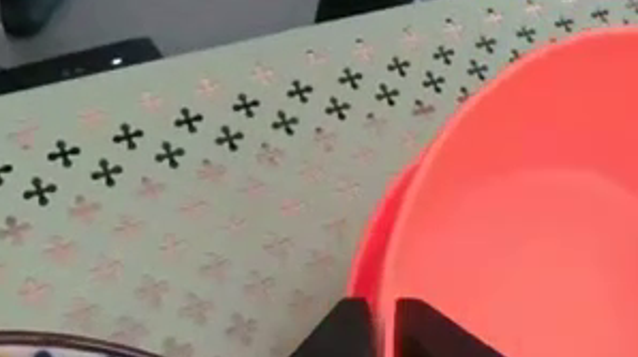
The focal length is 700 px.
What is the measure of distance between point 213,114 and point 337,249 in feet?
0.160

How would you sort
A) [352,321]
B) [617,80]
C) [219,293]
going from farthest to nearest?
[219,293]
[617,80]
[352,321]

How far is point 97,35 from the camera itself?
1225 mm

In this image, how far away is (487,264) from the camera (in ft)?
0.471

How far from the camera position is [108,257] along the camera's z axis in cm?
16.0

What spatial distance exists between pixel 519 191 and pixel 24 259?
110 millimetres

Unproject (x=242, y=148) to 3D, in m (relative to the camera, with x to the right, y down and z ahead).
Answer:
(-0.020, -0.008, 0.182)

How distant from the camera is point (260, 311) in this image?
0.531 ft

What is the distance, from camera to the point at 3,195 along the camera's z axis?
162 millimetres

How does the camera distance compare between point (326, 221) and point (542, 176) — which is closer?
point (542, 176)

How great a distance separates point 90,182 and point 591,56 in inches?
4.53

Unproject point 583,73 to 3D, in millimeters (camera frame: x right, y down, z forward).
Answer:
(50, -20, 131)

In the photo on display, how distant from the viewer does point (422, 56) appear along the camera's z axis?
209 mm

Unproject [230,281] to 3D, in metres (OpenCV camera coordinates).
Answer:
(-0.021, 0.024, 0.164)

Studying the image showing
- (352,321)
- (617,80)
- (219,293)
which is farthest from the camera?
(219,293)

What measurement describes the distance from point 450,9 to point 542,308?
4.30 inches

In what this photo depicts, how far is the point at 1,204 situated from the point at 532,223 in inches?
4.74

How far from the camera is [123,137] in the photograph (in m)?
0.176

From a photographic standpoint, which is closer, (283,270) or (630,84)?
(630,84)

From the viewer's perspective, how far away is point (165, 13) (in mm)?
1285

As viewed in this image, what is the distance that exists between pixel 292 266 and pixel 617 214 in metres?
0.076

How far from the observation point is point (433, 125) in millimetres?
198

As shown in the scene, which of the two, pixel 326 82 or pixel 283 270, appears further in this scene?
pixel 326 82
